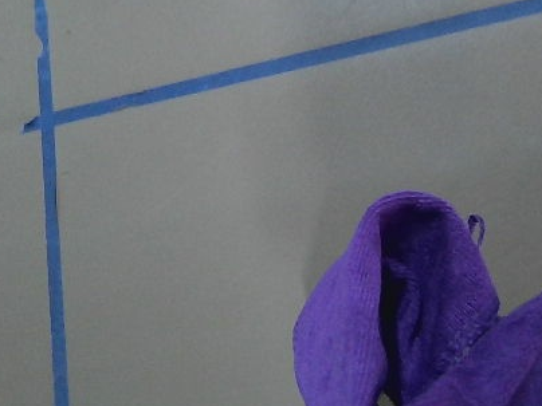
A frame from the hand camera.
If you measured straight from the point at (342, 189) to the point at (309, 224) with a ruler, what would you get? Roughly 2.8 cm.
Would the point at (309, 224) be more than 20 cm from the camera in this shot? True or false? True.
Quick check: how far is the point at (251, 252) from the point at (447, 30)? Roughly 17.3 cm.
